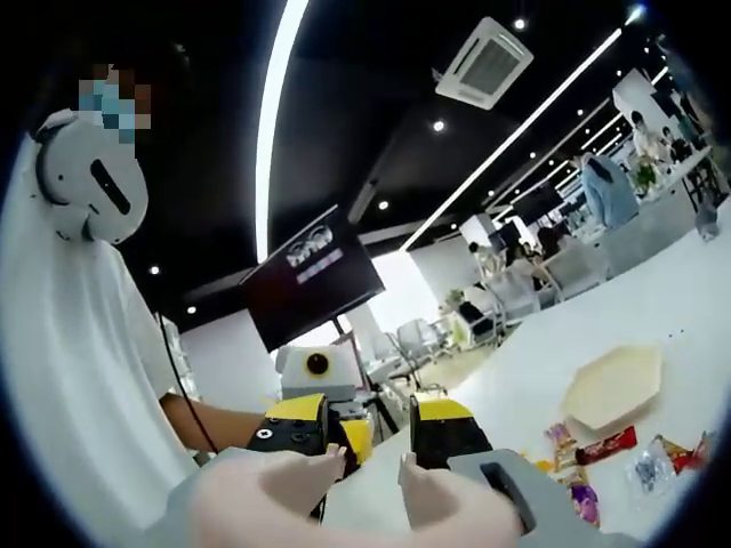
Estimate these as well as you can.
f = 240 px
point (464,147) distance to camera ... 318 centimetres
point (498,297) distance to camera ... 209 centimetres
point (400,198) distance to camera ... 407 centimetres
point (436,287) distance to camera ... 539 centimetres
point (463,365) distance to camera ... 319 centimetres
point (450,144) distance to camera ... 301 centimetres
